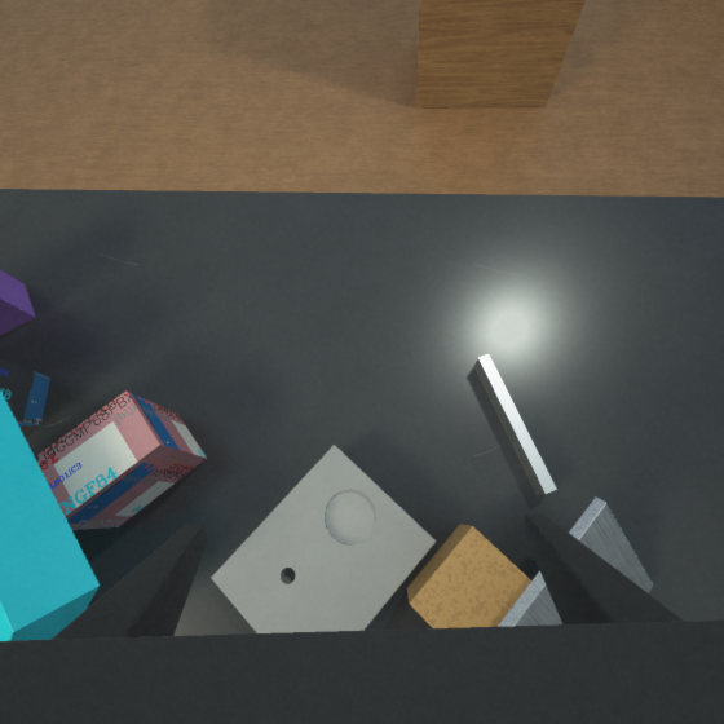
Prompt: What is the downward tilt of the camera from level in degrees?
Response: 70°

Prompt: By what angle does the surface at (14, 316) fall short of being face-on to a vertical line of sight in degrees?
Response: 90°

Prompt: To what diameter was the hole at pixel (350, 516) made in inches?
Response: 1.3 in

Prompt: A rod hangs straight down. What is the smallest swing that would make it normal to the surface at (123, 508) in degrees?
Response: 90°

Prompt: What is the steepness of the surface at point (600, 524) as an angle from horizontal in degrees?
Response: 44°

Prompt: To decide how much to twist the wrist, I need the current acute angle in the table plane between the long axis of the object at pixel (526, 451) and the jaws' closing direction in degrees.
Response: 72°

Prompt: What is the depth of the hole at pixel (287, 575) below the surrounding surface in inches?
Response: 0.5 in

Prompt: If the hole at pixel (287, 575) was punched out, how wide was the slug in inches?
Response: 0.4 in

